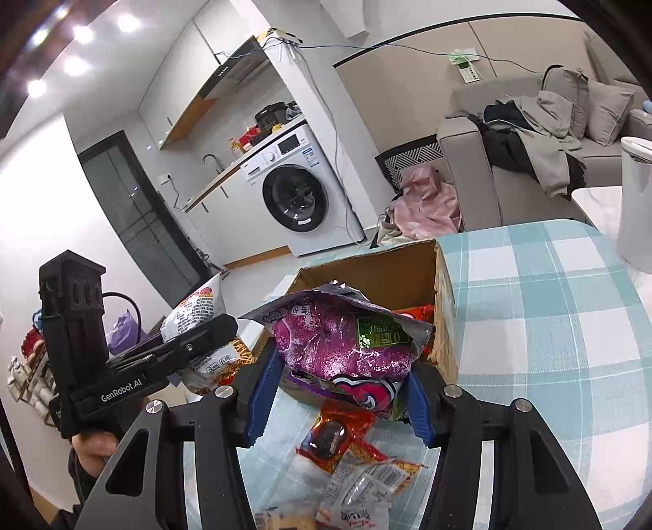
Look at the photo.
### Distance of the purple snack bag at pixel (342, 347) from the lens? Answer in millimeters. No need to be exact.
105 millimeters.

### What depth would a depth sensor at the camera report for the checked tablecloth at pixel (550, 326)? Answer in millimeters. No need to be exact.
223 millimeters.

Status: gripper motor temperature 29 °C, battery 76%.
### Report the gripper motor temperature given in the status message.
The gripper motor temperature is 29 °C.

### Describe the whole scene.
A black gripper reaches toward a cardboard box of packaged snacks on a table with a checked cloth. Behind it are a washing machine under a kitchen counter and a grey sofa with cushions and a blanket. A shoe rack and a dark-framed door are on the left.

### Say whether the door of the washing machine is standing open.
No, the washing machine's door is closed.

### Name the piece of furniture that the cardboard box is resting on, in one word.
Table

